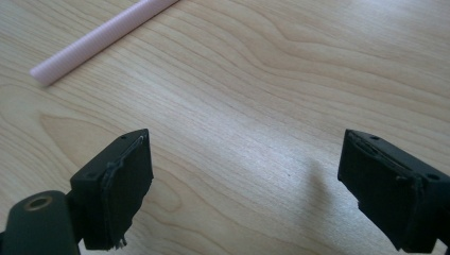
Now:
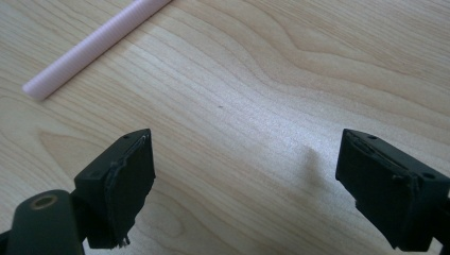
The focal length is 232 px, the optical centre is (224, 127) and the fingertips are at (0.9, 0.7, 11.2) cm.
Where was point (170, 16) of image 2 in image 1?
[172, 16]
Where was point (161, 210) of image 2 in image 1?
[158, 185]
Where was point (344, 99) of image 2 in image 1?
[332, 80]
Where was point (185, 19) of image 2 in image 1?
[185, 18]
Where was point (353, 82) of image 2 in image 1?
[340, 65]
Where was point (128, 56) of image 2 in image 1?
[132, 48]
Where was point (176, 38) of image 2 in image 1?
[177, 33]
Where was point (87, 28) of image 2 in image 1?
[94, 26]
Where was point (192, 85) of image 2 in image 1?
[191, 71]
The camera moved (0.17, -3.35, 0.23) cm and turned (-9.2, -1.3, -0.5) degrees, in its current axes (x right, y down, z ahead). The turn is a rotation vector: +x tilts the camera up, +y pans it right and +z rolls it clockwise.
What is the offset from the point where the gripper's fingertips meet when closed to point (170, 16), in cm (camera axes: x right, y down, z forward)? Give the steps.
In image 1: (172, 16)
Lens distortion: small
With the camera's turn undone = (172, 16) rotated by (9.2, 1.3, 0.5) degrees = (174, -34)
Parallax in y = -34 - 16 = -50 px
Pixels from centre = -34 - 127 = -161 px
Depth = (focal length * move down - pixels from centre * move ahead) / parallax = (232 * (-3.35) - (-161) * 0.23) / (-50) = (-777.2 - (-37.03)) / (-50) = -740.17 / (-50) = 14.8 cm
Right of the camera = (x - centre x) * depth / focal length = (170 - 224) * 14.8 / 232 = -3.4 cm
Down from the camera = (y - centre y) * depth / focal length = (16 - 127) * 14.8 / 232 = -7.1 cm
From the fingertips = (right, down, depth) - fingertips = (-3.4, -7.1, 14.8) - (0.9, 0.7, 11.2) = (-4.3, -7.8, 3.6) cm
Is that point where the fingertips would close? no
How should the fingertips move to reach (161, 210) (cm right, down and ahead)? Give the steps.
In image 1: (158, 185)
Lens distortion: small
With the camera's turn undone = (158, 185) rotated by (9.2, 1.3, 0.5) degrees = (165, 146)
Parallax in y = 146 - 210 = -64 px
Pixels from centre = 146 - 127 = 19 px
Depth = (focal length * move down - pixels from centre * move ahead) / parallax = (232 * (-3.35) - 19 * 0.23) / (-64) = (-777.2 - 4.37) / (-64) = -781.57 / (-64) = 12.2 cm
Right of the camera = (x - centre x) * depth / focal length = (161 - 224) * 12.2 / 232 = -3.3 cm
Down from the camera = (y - centre y) * depth / focal length = (210 - 127) * 12.2 / 232 = 4.4 cm
From the fingertips = (right, down, depth) - fingertips = (-3.3, 4.4, 12.2) - (0.9, 0.7, 11.2) = (-4.2, 3.7, 1.0) cm
Is that point where the fingertips would close? no
